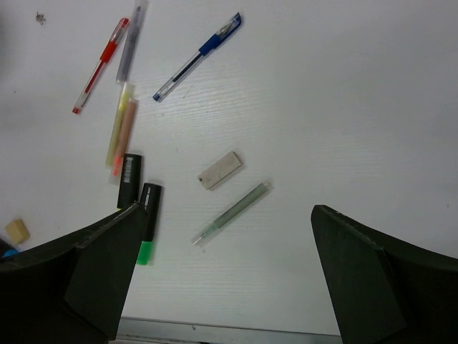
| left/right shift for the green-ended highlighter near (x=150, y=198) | left: 9.7 centimetres |
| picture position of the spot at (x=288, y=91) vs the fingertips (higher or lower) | higher |
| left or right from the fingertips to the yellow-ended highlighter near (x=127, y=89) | left |
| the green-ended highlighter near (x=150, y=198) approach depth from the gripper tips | 12.5 centimetres |
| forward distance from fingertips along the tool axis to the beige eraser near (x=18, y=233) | 11.7 centimetres |
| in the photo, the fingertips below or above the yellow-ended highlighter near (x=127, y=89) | below |
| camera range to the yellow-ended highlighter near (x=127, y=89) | 37.5 centimetres |
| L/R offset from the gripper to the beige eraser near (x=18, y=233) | left: 31.0 centimetres |
